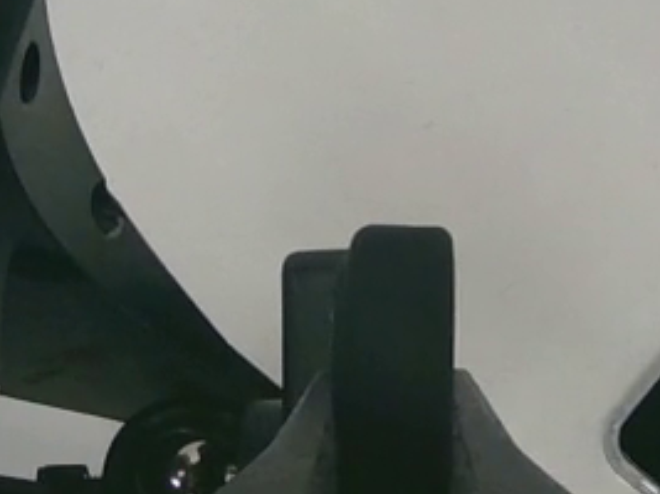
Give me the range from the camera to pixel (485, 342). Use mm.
approximately 355 mm

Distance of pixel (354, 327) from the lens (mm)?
approximately 106 mm

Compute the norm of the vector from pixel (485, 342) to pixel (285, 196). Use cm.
approximately 9.8 cm

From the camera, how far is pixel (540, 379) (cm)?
approximately 34.8 cm

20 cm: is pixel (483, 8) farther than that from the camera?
yes

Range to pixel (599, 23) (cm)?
approximately 41.4 cm

